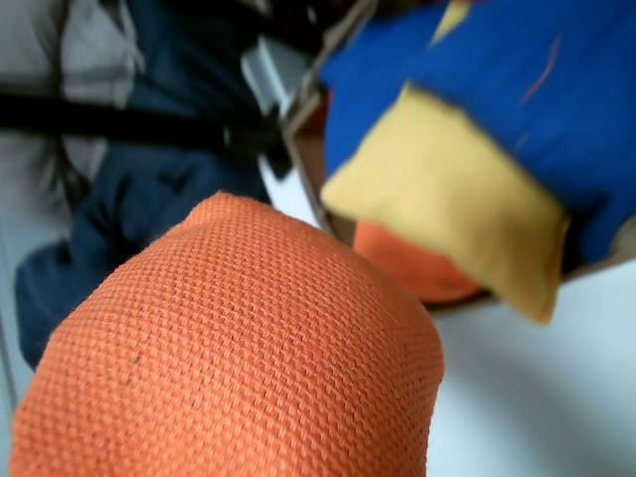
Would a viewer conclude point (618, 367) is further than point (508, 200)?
Yes

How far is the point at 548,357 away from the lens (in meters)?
0.206

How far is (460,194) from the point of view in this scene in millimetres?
142

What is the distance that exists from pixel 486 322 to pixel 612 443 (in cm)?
9.1

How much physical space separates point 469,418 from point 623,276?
5.41 inches

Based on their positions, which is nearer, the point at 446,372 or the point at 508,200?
the point at 508,200

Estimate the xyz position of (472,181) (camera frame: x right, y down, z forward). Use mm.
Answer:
(63, -25, 140)

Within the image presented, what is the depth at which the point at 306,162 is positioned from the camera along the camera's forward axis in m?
0.297

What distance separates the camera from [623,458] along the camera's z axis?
0.611 feet

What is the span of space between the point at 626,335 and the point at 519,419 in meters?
0.086

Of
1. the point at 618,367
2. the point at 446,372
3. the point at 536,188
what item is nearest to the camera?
the point at 536,188

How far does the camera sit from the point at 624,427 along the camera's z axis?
7.26 inches

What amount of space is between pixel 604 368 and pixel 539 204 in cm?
12.1

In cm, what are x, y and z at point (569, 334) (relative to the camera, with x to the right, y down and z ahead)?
(14.5, 5.2, 19.7)

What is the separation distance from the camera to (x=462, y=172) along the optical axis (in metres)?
0.142

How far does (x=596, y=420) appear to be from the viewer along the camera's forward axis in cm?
19.4

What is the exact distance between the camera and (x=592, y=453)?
0.647ft
